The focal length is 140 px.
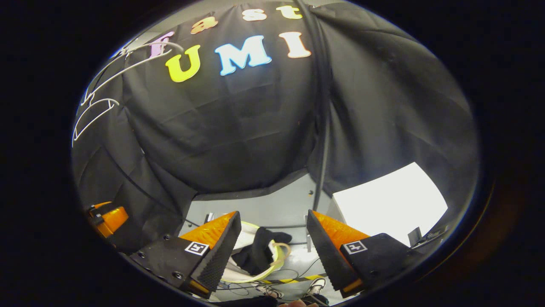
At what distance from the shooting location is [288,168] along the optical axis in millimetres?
1197

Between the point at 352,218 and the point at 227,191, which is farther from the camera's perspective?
the point at 227,191

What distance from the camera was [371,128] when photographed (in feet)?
1.916

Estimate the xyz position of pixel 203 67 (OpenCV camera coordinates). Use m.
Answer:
(-0.464, -0.665, 0.619)

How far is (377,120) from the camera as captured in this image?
53.7 centimetres

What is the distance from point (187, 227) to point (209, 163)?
801mm

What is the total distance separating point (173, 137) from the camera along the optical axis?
0.823 metres

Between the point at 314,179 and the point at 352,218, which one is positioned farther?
the point at 314,179

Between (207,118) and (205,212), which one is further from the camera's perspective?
(205,212)

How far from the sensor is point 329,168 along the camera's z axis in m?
1.021

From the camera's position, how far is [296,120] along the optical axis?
3.017ft

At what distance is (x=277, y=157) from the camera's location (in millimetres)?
1086

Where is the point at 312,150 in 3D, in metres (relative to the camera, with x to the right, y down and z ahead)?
(0.329, -0.063, 1.119)

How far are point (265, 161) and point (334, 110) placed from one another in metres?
0.683

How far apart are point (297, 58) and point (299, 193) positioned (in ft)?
3.831

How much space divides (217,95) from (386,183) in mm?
1040

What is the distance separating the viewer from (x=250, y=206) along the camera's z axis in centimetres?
110.8

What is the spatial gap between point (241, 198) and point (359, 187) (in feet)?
3.435

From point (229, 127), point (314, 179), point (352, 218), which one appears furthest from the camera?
point (314, 179)

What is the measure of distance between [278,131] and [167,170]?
41.16 inches

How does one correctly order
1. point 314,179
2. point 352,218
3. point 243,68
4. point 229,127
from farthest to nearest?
point 314,179
point 229,127
point 243,68
point 352,218

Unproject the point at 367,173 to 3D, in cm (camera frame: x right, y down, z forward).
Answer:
(59.6, 11.9, 71.8)

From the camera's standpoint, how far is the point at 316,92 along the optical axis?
0.818m
